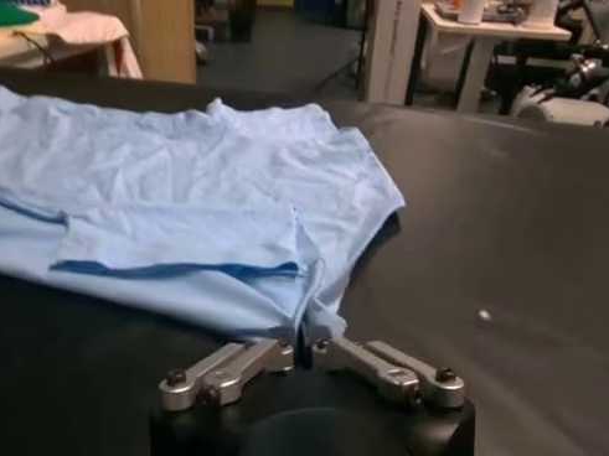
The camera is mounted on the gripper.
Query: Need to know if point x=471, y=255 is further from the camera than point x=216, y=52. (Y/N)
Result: N
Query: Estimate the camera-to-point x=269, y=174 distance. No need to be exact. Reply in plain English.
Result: It's about 0.40 m away.
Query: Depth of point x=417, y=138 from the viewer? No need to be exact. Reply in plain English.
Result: Point x=417, y=138 sits about 0.50 m away.
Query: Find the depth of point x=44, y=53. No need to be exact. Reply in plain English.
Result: 0.93 m from the camera.
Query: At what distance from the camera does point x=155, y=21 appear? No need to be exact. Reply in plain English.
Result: I'd estimate 2.23 m.
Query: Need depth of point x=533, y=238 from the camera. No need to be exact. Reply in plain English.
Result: Roughly 0.35 m.
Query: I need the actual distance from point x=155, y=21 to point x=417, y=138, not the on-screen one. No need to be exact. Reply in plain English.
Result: It comes to 2.24 m.
